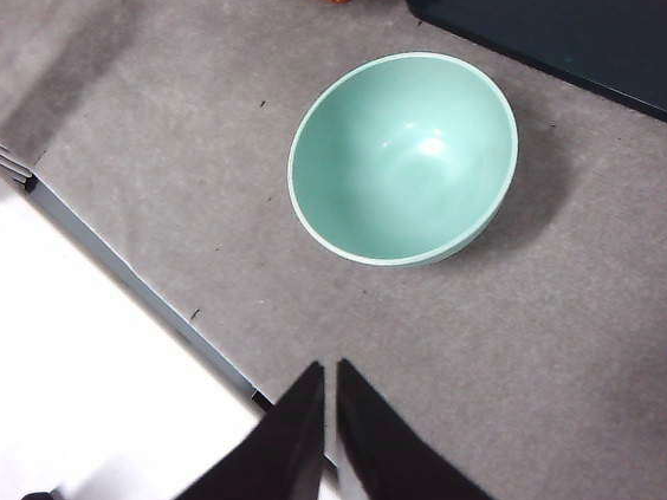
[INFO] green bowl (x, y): 403,158
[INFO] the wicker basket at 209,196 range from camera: not visible
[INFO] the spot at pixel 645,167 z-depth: 285 mm
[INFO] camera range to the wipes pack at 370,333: not found
